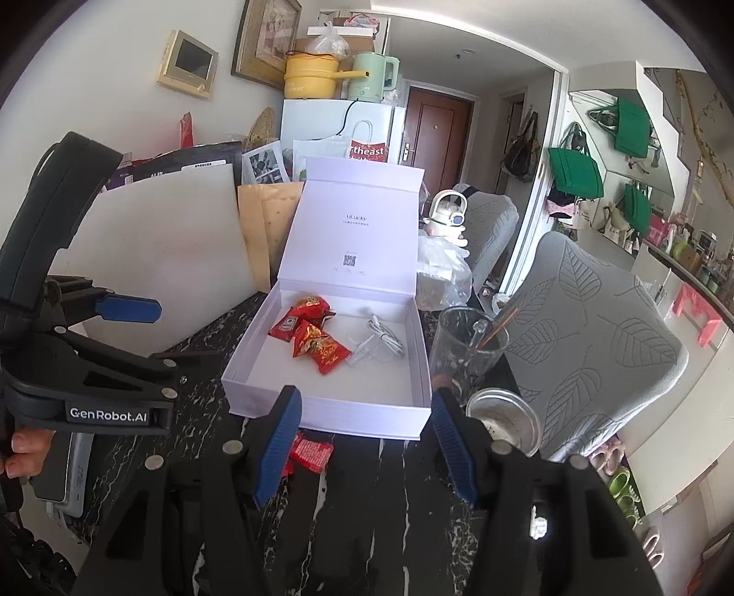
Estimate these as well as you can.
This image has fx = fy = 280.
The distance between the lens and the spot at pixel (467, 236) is 0.847 meters.
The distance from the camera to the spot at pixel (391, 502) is 0.235 meters.
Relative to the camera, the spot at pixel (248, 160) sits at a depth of 0.632 meters.
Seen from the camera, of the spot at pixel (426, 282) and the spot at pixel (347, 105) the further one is the spot at pixel (347, 105).
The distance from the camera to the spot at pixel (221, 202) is 0.390 meters.
